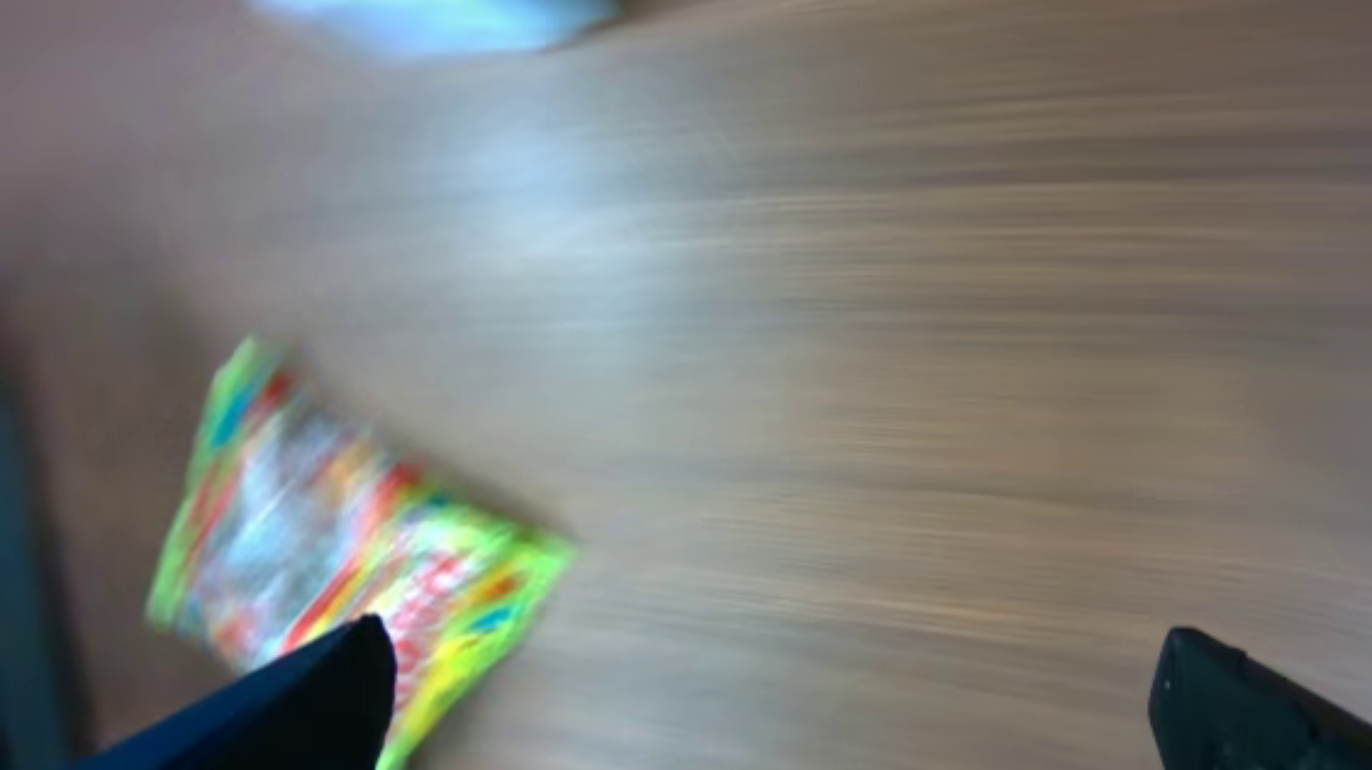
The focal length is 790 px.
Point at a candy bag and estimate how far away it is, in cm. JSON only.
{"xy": [322, 537], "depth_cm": 32.7}
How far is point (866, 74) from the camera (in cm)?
25.5
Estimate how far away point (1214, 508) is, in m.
0.241
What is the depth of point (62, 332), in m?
0.403
